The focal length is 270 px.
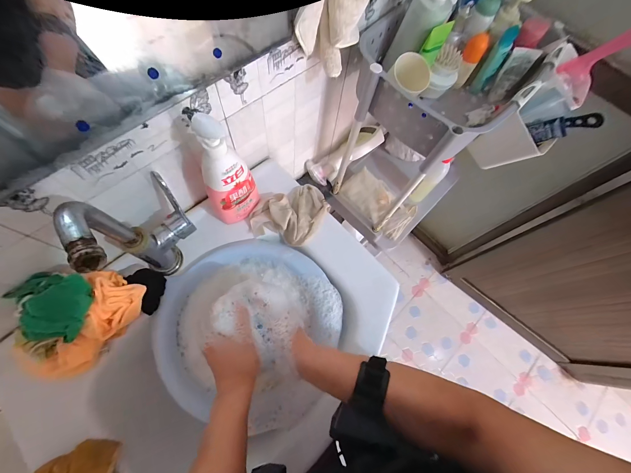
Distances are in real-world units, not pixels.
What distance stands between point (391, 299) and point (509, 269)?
968mm

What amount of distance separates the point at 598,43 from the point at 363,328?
2.356 ft

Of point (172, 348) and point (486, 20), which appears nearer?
point (172, 348)

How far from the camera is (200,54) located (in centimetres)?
32.2

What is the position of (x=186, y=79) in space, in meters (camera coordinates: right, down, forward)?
(-0.159, -0.194, 0.328)

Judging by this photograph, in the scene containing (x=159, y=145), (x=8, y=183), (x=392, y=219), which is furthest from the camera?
(x=392, y=219)

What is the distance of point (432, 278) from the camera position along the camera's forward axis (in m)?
1.354

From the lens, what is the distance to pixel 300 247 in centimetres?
52.5

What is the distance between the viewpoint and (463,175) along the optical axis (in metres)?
1.124

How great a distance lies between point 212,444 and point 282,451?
6.50 inches

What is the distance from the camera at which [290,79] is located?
18.29 inches

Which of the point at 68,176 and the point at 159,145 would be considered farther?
the point at 159,145

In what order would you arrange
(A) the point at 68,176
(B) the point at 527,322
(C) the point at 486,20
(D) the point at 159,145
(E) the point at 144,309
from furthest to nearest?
(B) the point at 527,322
(C) the point at 486,20
(E) the point at 144,309
(D) the point at 159,145
(A) the point at 68,176

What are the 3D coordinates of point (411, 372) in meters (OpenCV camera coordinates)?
(0.118, 0.168, 0.327)

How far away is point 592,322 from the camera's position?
3.298 feet

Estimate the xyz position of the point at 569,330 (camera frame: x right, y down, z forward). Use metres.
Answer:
(1.055, 0.391, 1.102)

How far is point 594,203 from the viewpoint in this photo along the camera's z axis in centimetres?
69.6

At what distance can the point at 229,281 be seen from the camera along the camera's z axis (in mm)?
494

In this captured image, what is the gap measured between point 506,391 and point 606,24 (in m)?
1.283

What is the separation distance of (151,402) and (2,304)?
0.248m

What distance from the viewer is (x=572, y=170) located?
730mm

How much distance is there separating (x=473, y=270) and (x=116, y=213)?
4.494 ft
